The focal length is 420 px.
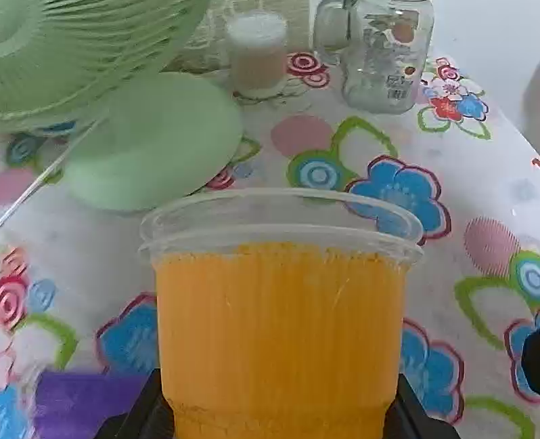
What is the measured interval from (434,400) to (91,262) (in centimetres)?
27.2

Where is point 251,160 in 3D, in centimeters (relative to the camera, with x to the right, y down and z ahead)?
(-1.6, -5.1, 35.9)

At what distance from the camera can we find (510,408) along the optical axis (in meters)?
0.225

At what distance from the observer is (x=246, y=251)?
0.270ft

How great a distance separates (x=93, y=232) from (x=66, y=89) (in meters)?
0.156

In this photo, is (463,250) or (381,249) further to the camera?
(463,250)

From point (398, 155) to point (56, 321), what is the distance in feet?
1.038

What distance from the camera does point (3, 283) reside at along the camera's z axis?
302 mm

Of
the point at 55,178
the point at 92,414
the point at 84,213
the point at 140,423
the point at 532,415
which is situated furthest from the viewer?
the point at 55,178

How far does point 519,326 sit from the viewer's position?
10.18 inches

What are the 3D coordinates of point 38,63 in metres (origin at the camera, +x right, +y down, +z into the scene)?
(-0.113, -0.080, 0.173)

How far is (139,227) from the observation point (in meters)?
0.325

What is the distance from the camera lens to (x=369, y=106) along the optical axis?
38.4 cm

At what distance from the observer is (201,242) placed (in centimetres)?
8.5

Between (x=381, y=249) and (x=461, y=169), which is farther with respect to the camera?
(x=461, y=169)

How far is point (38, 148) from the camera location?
39.6cm

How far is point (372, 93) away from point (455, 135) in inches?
3.58

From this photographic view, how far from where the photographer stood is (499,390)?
0.765 ft

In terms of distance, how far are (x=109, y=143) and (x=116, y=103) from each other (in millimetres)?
45

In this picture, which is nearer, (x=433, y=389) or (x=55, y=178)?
(x=433, y=389)

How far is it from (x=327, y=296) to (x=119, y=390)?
0.554ft

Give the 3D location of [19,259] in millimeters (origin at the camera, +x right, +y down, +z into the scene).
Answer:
(-219, 29, 315)

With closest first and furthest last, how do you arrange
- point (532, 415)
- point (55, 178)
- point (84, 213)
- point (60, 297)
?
point (532, 415) → point (60, 297) → point (84, 213) → point (55, 178)
